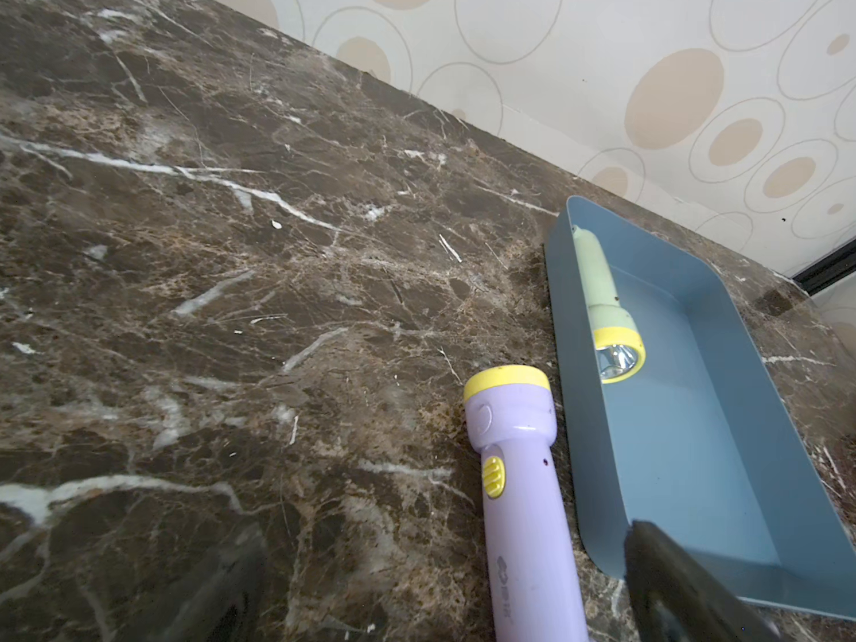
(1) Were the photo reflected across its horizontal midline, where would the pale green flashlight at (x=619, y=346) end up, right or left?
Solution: right
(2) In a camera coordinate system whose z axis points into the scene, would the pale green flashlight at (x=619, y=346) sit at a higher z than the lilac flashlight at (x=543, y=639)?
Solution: yes
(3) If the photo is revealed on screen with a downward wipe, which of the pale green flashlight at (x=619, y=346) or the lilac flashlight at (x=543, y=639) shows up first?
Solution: the pale green flashlight
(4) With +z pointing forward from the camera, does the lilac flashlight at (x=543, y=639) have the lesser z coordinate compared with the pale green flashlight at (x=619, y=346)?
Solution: yes
